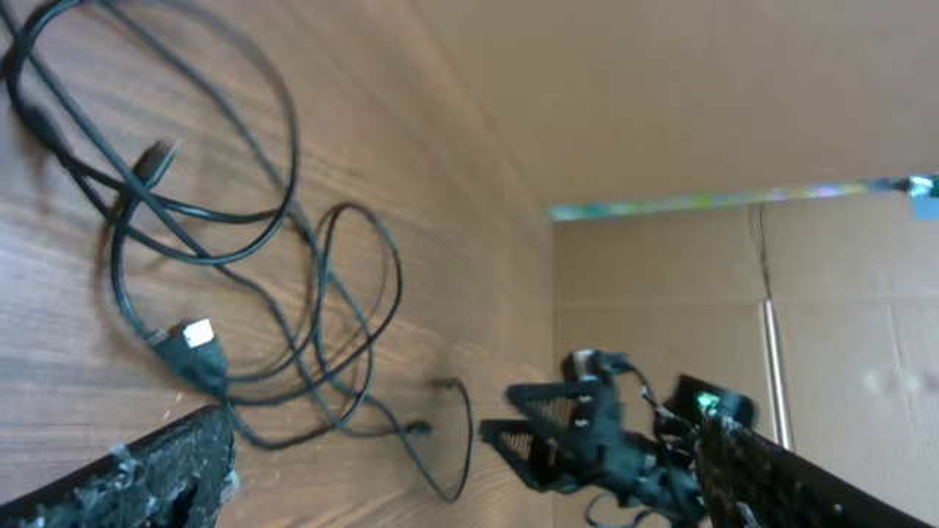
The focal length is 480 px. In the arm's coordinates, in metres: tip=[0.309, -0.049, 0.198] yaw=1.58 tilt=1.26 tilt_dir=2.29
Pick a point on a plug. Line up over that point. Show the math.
Plug: pixel (191, 351)
Spot straight below the gripper: left of the image
Offset right in the image ≈ 0.099 m
Offset up in the image ≈ 0.020 m
Image right, in the arm's axes = (cos(yaw), sin(yaw)) = (cos(1.58), sin(1.58)) = (-0.009, 1.000)
Image up, in the arm's axes = (-sin(yaw), cos(yaw)) = (-1.000, -0.009)
Move = offset right * image right + offset up * image up = 0.099 * (-0.009, 1.000) + 0.020 * (-1.000, -0.009) = (-0.021, 0.099) m
New position = tip + move = (0.309, -0.049) + (-0.021, 0.099) = (0.288, 0.050) m
Distance to move = sqrt((-0.021)^2 + 0.099^2) = 0.101 m
Lined up before moving (within 0.02 m)? 0.101 >= 0.02, so no
